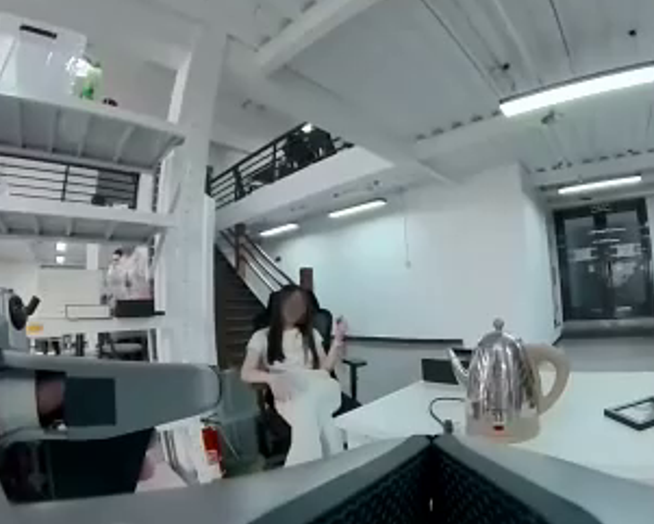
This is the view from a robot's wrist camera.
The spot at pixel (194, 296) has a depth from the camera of 6 ft.
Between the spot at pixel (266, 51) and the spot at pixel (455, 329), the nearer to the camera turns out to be the spot at pixel (266, 51).
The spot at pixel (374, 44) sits 7 ft from the camera.
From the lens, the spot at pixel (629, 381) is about 2 ft away.
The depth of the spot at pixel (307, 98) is 9 ft.
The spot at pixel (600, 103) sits 7 ft from the camera.
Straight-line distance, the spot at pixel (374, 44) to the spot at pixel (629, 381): 8 ft.
